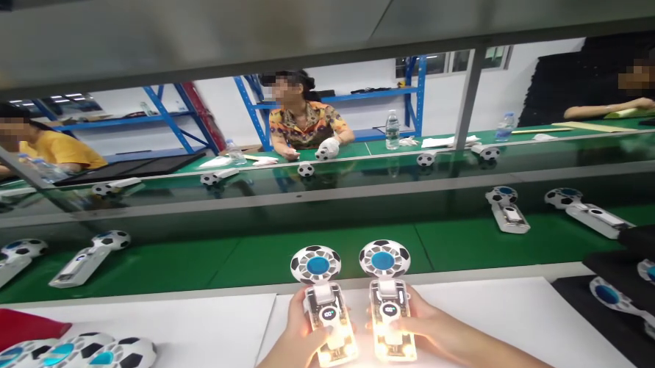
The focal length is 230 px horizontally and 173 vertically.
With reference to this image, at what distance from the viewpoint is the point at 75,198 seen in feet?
4.665

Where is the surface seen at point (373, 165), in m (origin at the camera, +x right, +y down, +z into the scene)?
(0.254, -0.130, 1.265)

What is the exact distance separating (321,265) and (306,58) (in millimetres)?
1079

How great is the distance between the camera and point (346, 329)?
0.809ft

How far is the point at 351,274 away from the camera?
39.1 centimetres

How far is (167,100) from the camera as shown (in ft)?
10.887

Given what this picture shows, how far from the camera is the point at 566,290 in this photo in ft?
0.898

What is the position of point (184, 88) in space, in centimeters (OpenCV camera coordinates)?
(-180.4, -159.4, 339.2)

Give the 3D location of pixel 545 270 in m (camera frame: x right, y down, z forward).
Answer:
(0.360, 0.187, 0.328)

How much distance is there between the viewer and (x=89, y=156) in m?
1.726

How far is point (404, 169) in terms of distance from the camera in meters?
1.318

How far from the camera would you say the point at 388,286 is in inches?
10.30

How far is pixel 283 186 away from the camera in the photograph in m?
3.988

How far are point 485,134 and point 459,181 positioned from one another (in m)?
0.730
